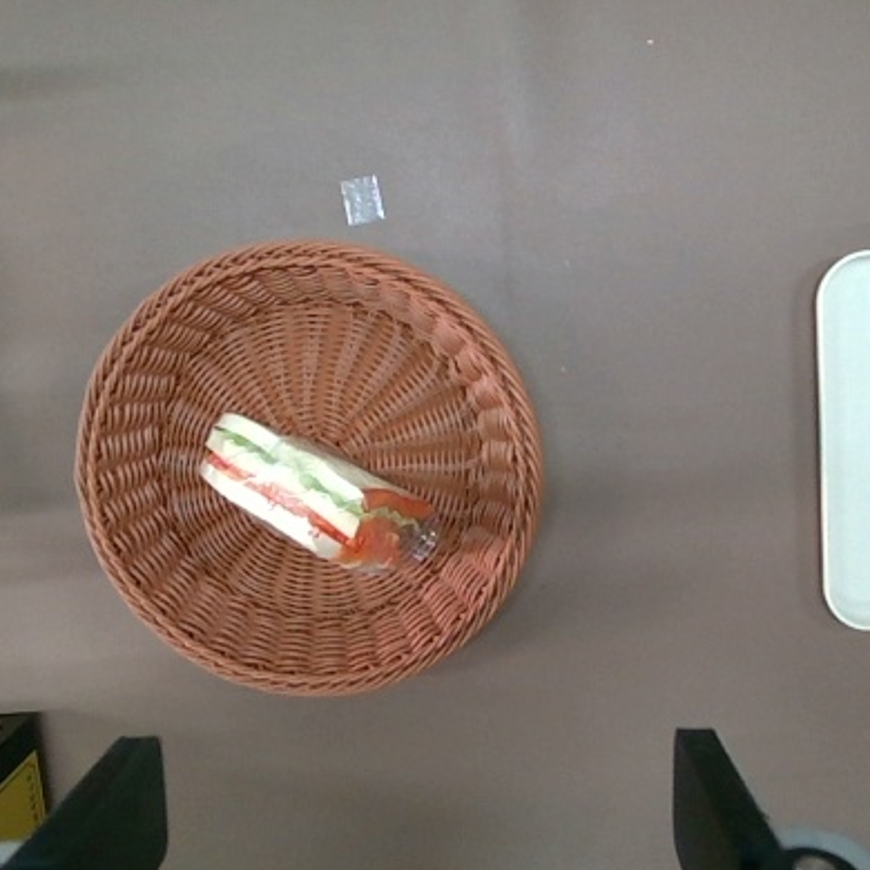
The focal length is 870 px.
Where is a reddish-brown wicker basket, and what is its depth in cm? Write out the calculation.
Position in the image: (329, 342)
Opposite edges: (76, 469), (540, 469)
Size in pixels = 540 - 76 = 464 px
Physical size ≈ 29.3 cm
Distance from the camera = focal length × physical size / size in pixels = 870 × 29.3 / 464 = 54.9 cm
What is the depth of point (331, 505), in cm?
49.2
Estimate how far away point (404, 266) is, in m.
0.526
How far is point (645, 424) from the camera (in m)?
0.597
